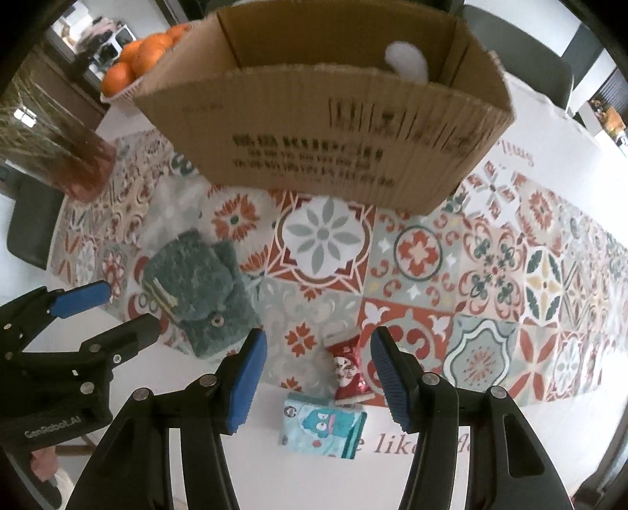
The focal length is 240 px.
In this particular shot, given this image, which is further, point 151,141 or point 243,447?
point 151,141

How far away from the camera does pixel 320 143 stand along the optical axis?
0.14 meters

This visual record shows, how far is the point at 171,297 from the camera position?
0.17 m

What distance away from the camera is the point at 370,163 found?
0.494ft

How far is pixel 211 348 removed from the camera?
17.4cm

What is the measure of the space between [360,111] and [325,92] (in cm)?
2.1

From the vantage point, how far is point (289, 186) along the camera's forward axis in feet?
0.71

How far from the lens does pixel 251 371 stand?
0.302 feet

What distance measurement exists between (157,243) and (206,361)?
5.87 inches

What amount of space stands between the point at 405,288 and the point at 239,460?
0.26 metres

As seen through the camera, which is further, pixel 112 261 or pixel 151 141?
pixel 151 141

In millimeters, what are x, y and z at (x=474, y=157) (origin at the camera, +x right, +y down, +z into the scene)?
(91, -65, 108)

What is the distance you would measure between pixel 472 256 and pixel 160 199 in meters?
0.37

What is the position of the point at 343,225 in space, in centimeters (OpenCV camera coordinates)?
(2.5, -4.2, 22.5)

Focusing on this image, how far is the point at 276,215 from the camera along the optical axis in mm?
231

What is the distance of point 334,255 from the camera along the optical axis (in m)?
0.22

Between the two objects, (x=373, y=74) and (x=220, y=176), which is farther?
(x=220, y=176)
